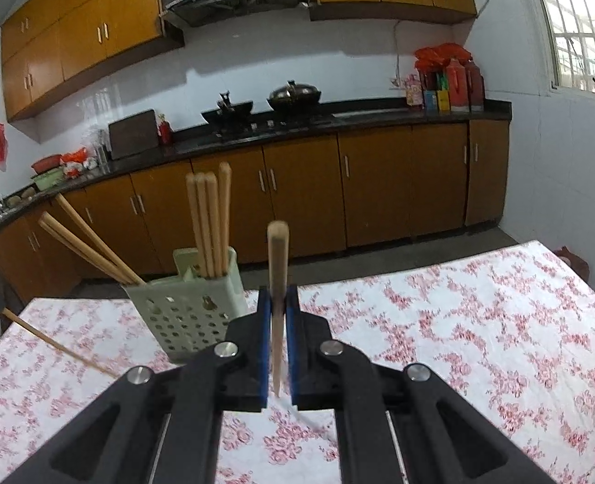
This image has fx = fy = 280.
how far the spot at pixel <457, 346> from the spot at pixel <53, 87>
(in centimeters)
238.1
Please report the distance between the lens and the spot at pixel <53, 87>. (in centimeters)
116.0
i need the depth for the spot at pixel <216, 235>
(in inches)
8.8
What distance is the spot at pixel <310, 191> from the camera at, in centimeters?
145.6
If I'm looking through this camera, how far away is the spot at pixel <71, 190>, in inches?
52.3
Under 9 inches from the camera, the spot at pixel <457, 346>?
no
